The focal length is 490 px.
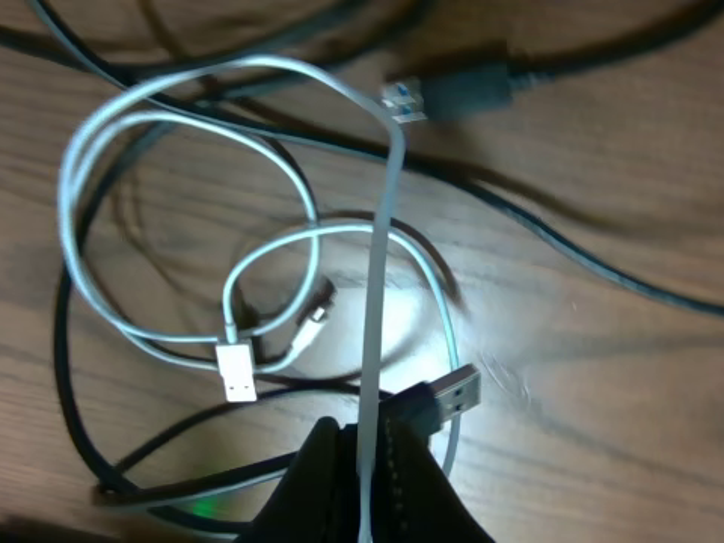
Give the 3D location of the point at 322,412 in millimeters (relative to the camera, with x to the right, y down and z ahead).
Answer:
(-18, 63, 219)

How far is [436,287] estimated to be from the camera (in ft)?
0.60

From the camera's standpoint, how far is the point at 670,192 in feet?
0.53

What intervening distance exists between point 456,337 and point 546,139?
0.265 ft

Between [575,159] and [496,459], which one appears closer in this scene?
[575,159]

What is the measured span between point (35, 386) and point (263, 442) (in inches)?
4.46

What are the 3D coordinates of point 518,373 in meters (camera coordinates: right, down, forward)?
(0.063, 0.041, 0.198)

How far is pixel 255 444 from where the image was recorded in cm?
23.2

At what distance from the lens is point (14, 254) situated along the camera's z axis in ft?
0.67

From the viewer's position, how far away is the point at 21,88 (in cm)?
17.4

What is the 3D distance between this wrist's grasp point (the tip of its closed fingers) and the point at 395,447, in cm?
1.8

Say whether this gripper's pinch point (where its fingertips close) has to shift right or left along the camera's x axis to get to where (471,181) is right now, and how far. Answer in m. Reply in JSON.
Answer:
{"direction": "right", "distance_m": 0.038}

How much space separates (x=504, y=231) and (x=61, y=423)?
23.0 centimetres

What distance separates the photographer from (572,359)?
192mm

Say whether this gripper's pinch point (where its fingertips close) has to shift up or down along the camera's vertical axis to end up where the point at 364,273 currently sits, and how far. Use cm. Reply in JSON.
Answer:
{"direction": "up", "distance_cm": 3.3}

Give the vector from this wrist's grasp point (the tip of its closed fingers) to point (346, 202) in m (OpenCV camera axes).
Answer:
(-0.006, -0.059, 0.082)

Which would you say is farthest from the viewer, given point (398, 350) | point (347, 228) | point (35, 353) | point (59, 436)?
point (59, 436)

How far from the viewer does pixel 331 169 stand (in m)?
0.17

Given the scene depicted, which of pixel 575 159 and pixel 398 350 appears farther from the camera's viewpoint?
pixel 398 350

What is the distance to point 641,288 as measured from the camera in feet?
0.58

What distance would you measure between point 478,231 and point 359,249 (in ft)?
0.14

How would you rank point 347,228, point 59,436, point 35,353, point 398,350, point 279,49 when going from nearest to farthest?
point 279,49, point 347,228, point 398,350, point 35,353, point 59,436

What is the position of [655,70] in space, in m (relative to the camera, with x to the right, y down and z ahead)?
(0.089, -0.061, 0.147)

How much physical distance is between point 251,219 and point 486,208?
0.09m

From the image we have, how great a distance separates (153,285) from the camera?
20.2 cm

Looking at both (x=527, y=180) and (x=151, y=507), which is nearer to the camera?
(x=527, y=180)

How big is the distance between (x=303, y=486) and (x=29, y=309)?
8.02 inches
